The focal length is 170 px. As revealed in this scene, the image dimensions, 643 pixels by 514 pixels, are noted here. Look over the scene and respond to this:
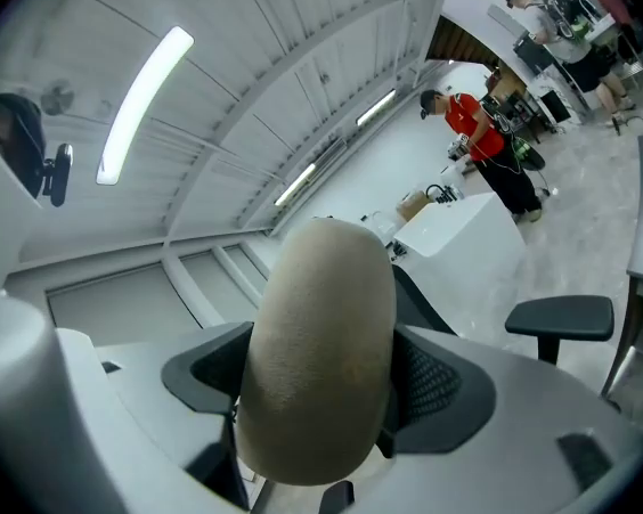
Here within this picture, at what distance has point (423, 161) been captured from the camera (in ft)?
11.48

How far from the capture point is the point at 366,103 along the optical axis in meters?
2.54

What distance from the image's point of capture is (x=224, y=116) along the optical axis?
4.434ft

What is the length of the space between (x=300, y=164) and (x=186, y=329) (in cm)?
325.2

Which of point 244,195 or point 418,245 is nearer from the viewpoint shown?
point 418,245

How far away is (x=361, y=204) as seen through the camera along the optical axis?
13.566 feet

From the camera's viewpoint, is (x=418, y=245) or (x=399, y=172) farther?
(x=399, y=172)

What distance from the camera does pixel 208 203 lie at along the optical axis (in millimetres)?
2286

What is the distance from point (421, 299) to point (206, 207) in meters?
2.94

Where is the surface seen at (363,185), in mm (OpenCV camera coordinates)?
(1039, -1784, 3980)

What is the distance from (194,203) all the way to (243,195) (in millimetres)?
945

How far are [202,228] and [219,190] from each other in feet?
2.64

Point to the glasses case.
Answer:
(318, 328)

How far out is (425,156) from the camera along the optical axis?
11.316 feet

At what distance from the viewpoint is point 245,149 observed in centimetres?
200.1

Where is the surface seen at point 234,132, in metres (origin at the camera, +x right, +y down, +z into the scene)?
(-0.962, -1.328, 1.475)

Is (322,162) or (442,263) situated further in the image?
(322,162)

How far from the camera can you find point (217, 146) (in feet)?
4.76
